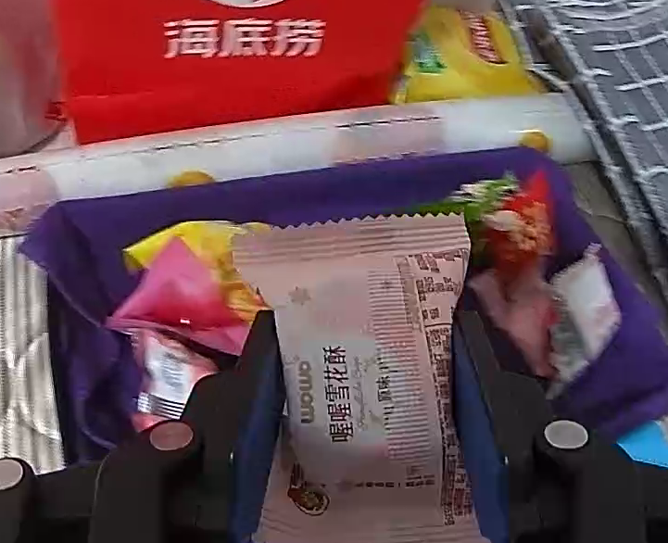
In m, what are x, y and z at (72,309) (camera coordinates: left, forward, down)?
(0.134, 0.270, 0.023)

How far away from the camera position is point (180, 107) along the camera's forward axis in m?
0.346

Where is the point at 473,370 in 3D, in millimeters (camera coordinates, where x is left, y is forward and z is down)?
(-25, 99, 18)

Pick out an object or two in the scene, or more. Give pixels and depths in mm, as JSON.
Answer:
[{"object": "flat packet", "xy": [367, 374], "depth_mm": 111}]

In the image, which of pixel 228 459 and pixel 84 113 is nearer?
pixel 228 459

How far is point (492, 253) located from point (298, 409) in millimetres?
228

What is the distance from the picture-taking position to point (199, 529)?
0.071 metres

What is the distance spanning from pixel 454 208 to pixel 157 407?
0.657 ft

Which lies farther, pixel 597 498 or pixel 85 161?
pixel 85 161

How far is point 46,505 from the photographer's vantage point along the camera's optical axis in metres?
0.073

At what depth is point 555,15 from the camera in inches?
14.98

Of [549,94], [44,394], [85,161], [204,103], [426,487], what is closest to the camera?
[426,487]

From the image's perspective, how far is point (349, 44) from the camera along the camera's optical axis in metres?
0.339

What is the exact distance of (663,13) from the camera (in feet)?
1.499

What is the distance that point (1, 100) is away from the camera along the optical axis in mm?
298

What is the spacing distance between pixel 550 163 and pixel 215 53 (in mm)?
245

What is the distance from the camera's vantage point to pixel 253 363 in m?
0.103
